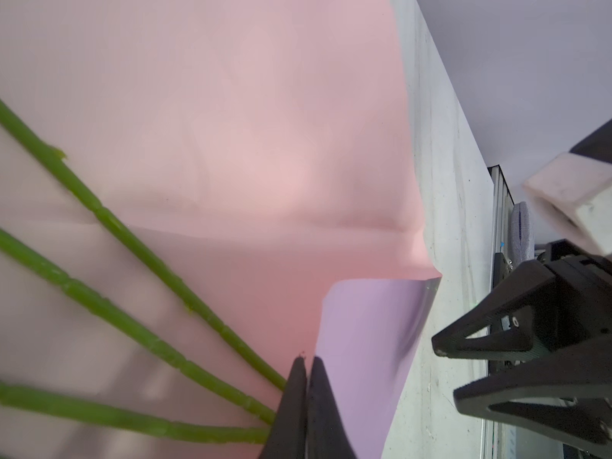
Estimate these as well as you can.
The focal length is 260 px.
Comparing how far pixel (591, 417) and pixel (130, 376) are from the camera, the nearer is pixel (130, 376).
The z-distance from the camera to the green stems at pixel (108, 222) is 10.0 centimetres.
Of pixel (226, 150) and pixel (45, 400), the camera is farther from pixel (226, 150).
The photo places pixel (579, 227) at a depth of 10.0 centimetres.
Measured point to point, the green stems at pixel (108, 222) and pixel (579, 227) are 18.3 centimetres apart.
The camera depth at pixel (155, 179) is 11.2 centimetres.
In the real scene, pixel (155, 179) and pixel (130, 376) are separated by 7.3 centimetres, point to point.
